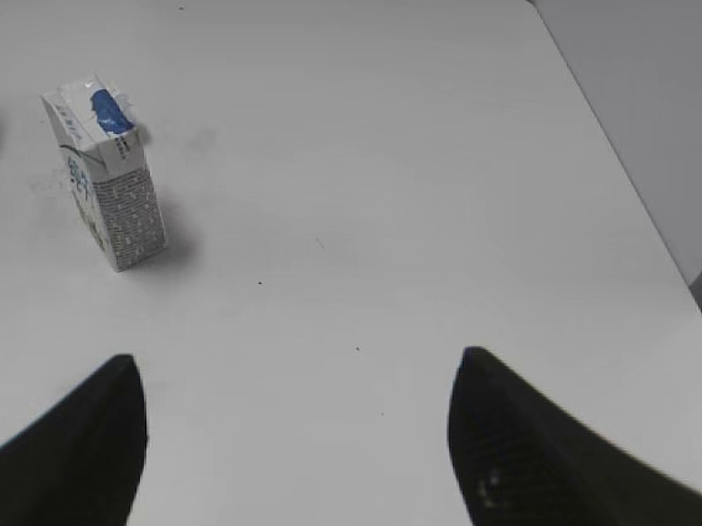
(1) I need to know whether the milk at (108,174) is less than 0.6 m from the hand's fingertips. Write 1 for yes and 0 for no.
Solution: 1
